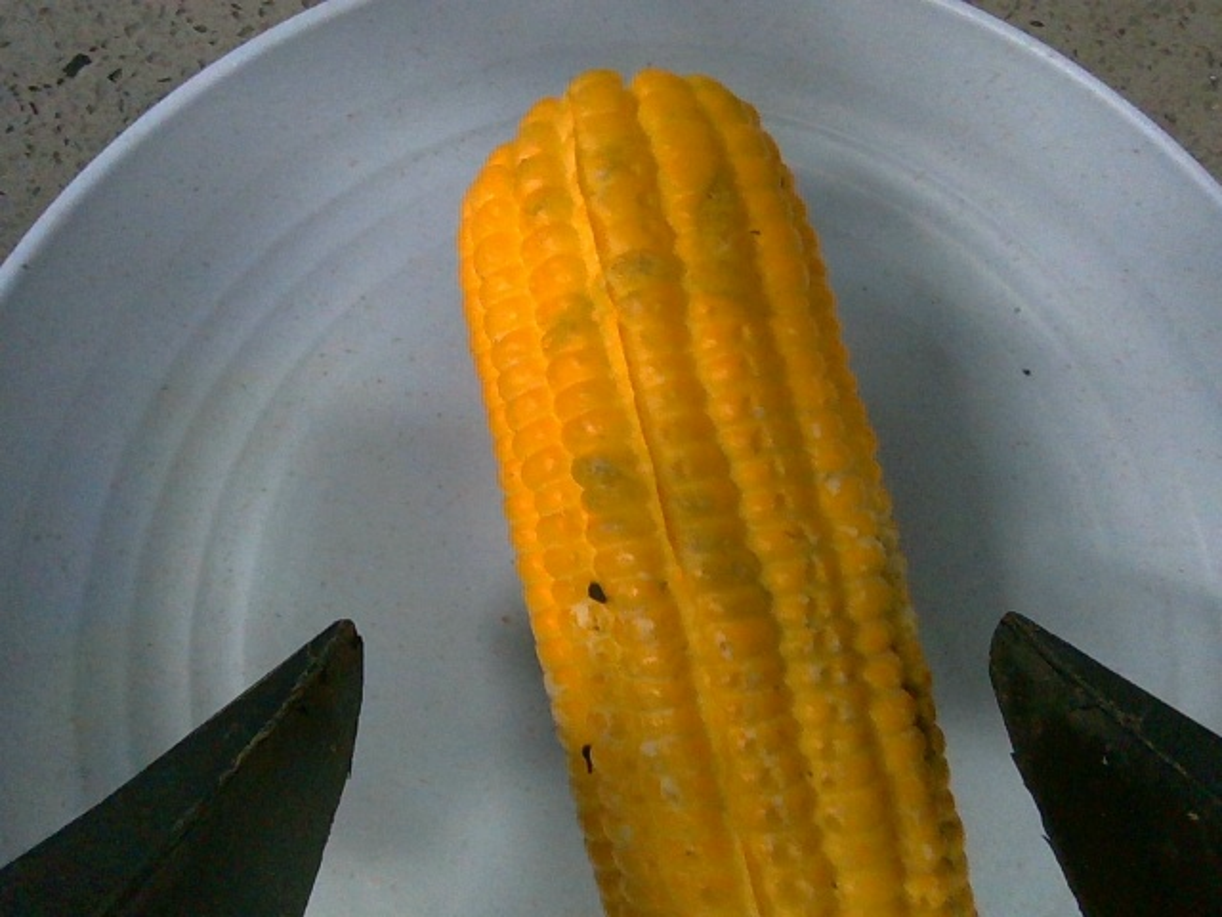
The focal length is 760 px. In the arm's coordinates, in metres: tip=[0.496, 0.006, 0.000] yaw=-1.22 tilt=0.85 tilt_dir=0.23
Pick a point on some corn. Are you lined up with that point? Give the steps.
Corn: at (688, 480)
Going straight down, the gripper lands at: (671, 638)
Error right in the image ≈ -0.003 m
Error up in the image ≈ 0.015 m
Image right, in the arm's axes = (cos(yaw), sin(yaw)) = (cos(-1.22), sin(-1.22)) = (0.344, -0.939)
Image up, in the arm's axes = (-sin(yaw), cos(yaw)) = (0.939, 0.344)
Move = error right * image right + error up * image up = -0.003 * (0.344, -0.939) + 0.015 * (0.939, 0.344) = (0.013, 0.008) m
Goal = tip + move = (0.496, 0.006) + (0.013, 0.008) = (0.509, 0.014) m
Length of the move = sqrt(0.013^2 + 0.008^2) = 0.015 m
Lined up (within 0.02 m)? 0.015 < 0.02, so yes
